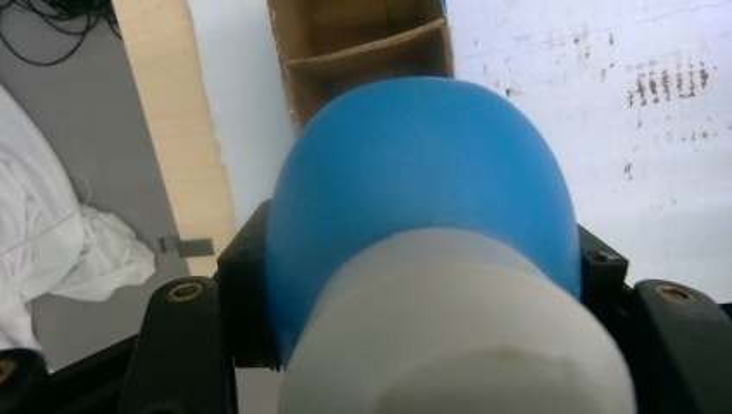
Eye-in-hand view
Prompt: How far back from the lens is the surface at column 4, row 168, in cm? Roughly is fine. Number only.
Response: 109

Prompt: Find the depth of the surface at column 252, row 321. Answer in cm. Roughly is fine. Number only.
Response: 9

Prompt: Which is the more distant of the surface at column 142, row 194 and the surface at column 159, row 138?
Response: surface at column 142, row 194

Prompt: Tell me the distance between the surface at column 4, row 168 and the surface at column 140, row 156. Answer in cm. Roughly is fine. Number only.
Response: 38

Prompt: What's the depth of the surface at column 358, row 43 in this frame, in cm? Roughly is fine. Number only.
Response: 37

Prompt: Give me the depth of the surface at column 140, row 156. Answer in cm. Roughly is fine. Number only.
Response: 112

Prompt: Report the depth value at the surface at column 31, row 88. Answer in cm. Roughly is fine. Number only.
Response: 110

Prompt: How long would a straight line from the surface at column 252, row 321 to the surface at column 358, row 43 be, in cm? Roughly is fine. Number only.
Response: 34

